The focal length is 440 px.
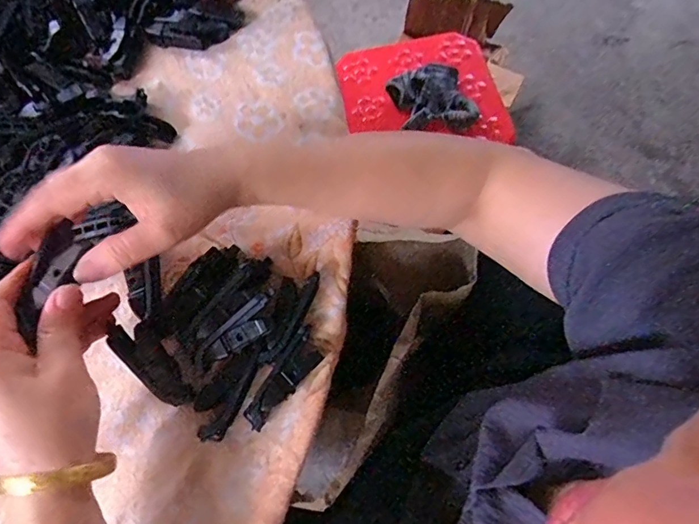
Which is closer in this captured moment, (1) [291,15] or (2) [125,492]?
(2) [125,492]

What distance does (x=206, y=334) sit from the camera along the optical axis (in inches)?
11.37

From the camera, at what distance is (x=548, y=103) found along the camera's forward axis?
4.026 ft

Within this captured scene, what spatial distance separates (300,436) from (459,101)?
0.59 m

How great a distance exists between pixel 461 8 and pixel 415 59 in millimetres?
267

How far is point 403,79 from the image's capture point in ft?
2.32

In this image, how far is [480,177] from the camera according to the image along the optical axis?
341 mm

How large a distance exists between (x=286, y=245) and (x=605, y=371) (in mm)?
224

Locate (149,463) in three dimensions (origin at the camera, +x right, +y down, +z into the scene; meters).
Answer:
(-0.132, 0.133, 0.280)

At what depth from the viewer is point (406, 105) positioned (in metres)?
0.71

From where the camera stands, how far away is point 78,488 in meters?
0.20

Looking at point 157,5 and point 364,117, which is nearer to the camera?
point 157,5

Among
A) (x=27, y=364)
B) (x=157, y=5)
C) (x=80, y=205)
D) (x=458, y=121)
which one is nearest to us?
(x=27, y=364)

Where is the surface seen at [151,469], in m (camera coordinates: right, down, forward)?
(-0.130, 0.136, 0.279)

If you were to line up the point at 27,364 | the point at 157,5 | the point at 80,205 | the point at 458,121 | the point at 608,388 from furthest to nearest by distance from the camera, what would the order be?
the point at 458,121 > the point at 157,5 > the point at 608,388 > the point at 80,205 > the point at 27,364

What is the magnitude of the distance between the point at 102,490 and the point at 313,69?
364 millimetres

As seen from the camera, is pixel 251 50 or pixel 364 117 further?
pixel 364 117

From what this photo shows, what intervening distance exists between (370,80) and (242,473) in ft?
2.13

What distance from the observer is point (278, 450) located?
11.39 inches

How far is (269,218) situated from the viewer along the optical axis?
0.35 metres

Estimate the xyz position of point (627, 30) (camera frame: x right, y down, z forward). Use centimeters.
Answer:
(65.6, -55.2, 112.8)

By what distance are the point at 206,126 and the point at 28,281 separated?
19.5 cm

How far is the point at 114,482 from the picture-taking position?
0.27 meters
